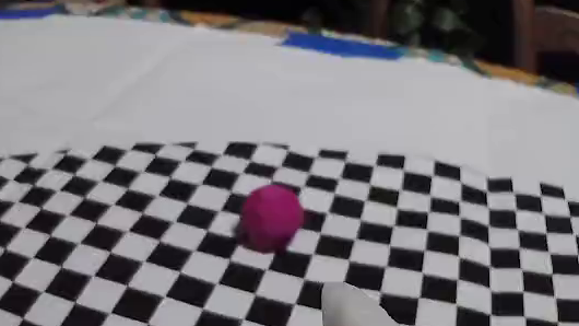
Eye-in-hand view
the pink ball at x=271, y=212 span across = 1.3 inches
